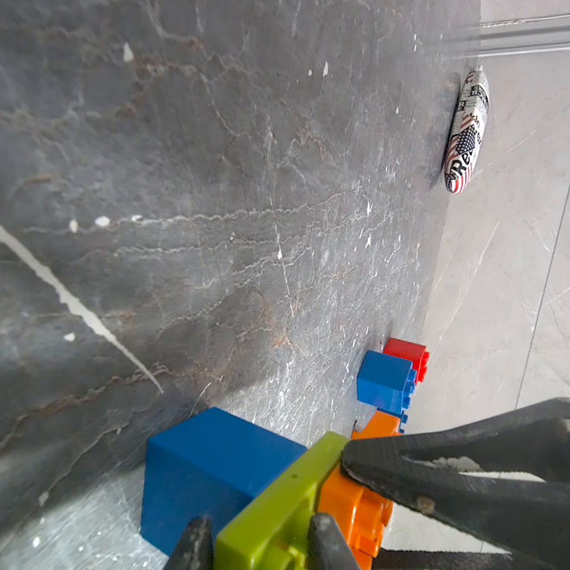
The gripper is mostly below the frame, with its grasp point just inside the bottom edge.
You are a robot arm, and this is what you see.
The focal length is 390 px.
How far must the end effector move forward until its tips are level with the blue brick seen at (213, 461)?
A. 7.7 cm B. 3.9 cm C. 1.9 cm
C. 1.9 cm
Which way must you shift to be aligned with the blue brick seen at (213, 461): left or right?
A. right B. left
B. left
How much up-down offset separates the blue brick seen at (213, 461) from the TCP's approach line in the tool frame, in cm?
Up: 0.5 cm.
